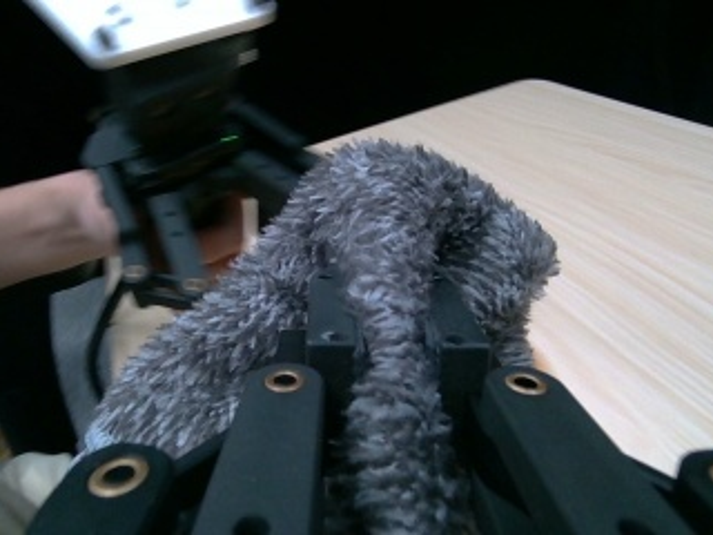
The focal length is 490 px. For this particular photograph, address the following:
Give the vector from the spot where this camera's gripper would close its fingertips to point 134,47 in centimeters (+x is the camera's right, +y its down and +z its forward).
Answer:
(-7.5, -7.9, 4.3)

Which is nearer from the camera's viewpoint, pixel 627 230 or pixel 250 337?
pixel 250 337

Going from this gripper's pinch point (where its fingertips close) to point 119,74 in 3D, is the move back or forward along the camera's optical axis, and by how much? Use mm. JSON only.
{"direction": "forward", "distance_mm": 48}

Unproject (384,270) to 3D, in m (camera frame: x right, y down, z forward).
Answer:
(0.004, 0.001, 0.081)

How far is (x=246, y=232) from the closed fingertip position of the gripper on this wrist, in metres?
0.15

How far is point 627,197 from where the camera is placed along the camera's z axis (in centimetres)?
42.5

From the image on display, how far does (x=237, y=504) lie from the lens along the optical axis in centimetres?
4.7

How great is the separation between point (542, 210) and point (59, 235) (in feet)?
1.22

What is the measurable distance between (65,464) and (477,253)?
1.325 ft

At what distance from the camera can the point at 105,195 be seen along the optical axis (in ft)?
0.60

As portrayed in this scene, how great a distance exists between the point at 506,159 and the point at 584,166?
7.2 cm

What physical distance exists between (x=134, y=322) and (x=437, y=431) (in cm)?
34.2

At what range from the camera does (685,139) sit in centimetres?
49.9

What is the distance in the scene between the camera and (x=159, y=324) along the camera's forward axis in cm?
35.8

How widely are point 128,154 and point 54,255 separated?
0.16m

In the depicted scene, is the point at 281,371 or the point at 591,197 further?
the point at 591,197

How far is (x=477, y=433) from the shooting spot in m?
0.07

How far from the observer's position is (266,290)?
8.9 cm

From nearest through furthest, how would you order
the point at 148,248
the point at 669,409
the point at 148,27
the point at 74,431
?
the point at 148,27 → the point at 148,248 → the point at 669,409 → the point at 74,431

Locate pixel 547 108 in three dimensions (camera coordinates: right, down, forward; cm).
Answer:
(23.0, -19.3, 60.2)

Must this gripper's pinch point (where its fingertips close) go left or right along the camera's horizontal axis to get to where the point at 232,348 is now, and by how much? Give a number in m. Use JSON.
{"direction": "left", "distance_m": 0.023}

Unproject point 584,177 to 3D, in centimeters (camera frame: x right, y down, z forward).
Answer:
(21.0, -8.3, 46.1)

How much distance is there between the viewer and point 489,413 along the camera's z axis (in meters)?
0.07

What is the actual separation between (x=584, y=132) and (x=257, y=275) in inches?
21.05

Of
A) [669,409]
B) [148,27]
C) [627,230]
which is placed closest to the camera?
[148,27]

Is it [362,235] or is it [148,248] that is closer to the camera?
[362,235]

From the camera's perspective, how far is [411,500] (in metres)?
0.07
